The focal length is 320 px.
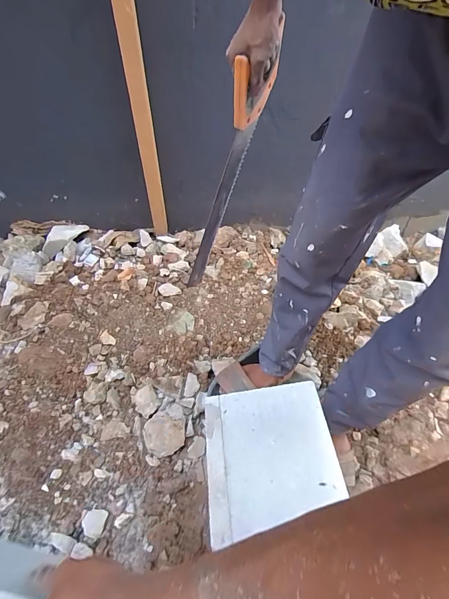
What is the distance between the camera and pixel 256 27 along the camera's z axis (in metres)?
0.453

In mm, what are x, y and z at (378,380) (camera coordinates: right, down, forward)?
(274, 142, 576)

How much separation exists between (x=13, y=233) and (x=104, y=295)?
1.521 ft

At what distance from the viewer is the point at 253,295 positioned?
1047 mm

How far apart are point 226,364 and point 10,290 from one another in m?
0.731

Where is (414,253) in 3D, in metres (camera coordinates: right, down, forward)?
(0.774, -0.187, 1.311)

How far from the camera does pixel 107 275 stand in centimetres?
106.5

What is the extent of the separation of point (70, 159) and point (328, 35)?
846mm

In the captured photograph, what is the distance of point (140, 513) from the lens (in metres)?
0.714

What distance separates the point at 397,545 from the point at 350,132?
47.0cm

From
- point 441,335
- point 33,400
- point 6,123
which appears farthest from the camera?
point 6,123

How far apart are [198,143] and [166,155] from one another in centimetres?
11.3

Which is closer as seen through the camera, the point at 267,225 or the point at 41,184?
the point at 41,184

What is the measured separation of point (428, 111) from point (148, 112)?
78.7 centimetres

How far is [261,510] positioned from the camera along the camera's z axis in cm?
46.5

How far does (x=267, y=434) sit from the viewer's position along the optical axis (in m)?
0.530

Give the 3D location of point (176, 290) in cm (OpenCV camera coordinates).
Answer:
(-15.5, -3.2, 104.2)

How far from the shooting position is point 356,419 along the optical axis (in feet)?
2.183

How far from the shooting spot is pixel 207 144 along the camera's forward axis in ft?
3.399

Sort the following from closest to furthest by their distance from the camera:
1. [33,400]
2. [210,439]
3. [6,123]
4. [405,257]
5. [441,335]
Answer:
[441,335] → [210,439] → [33,400] → [6,123] → [405,257]

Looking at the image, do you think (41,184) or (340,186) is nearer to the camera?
(340,186)

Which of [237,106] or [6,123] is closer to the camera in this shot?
[237,106]

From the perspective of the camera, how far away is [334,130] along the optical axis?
47.0cm
